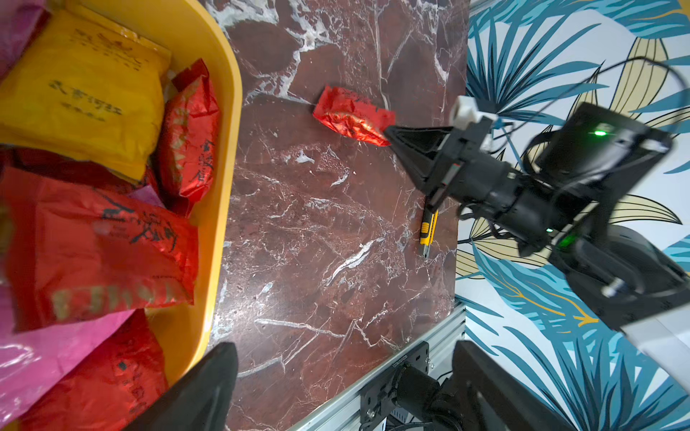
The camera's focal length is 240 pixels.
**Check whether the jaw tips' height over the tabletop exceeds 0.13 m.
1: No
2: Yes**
2

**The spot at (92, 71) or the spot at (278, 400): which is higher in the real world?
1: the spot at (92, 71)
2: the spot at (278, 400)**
1

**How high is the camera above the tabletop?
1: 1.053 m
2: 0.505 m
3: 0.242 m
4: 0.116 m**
3

